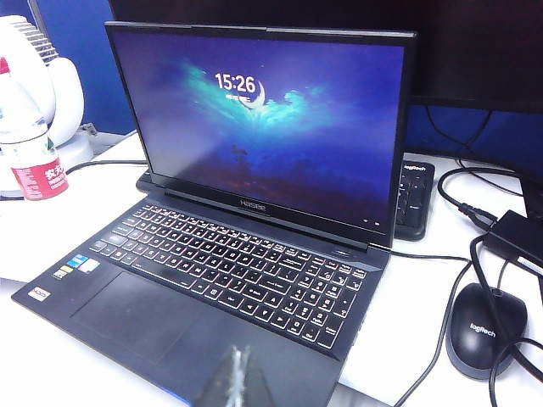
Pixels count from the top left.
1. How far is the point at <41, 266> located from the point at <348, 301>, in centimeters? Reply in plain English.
The point at <348, 301> lies at a distance from the point at <41, 266> of about 37.6 centimeters.
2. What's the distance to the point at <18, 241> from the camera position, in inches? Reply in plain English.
The point at <18, 241> sits 20.9 inches from the camera.
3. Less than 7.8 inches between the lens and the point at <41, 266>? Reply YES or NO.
NO
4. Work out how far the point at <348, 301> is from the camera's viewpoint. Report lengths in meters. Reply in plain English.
Measured from the camera, the point at <348, 301> is 0.392 meters away.
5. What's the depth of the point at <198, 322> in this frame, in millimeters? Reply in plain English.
Along the camera's viewing axis, the point at <198, 322> is 383 millimeters out.
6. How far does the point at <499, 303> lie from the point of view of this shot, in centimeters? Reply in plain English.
From the lens, the point at <499, 303> is about 35.9 centimeters away.
